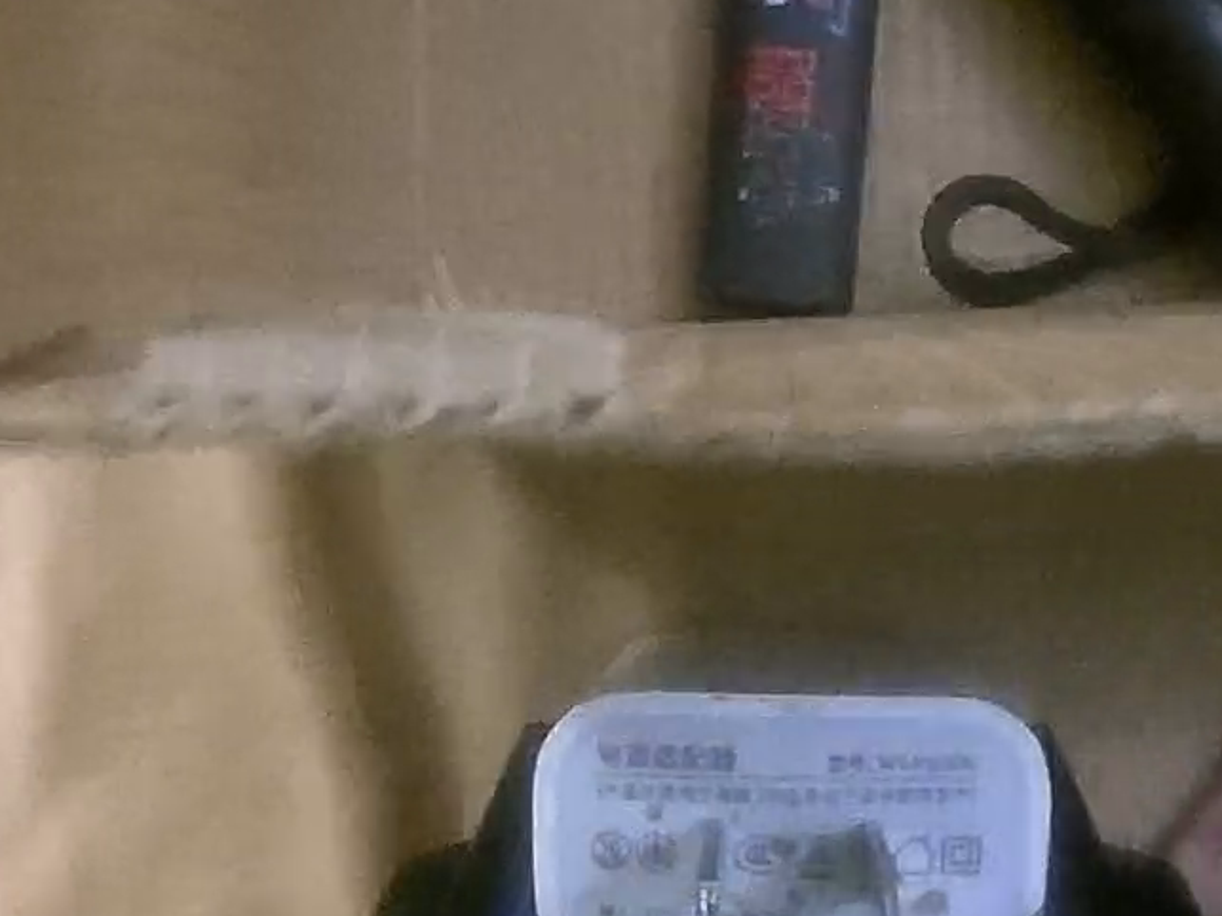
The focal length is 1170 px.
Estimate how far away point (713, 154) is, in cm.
13.5
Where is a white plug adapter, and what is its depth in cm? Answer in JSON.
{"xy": [795, 848], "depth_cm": 8.5}
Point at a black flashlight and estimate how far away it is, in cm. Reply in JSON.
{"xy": [1152, 0], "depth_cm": 12.7}
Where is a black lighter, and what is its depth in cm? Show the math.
Pixel: (795, 21)
Opposite edges: (719, 10), (877, 21)
Apparent span = sqrt((877 - 719)**2 + (21 - 10)**2) = 158 px
Actual span ~ 1.9 cm
Depth = focal length * actual span / apparent span = 1170 * 1.9 / 158 = 14.1 cm
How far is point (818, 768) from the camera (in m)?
0.086
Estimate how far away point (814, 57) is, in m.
0.131
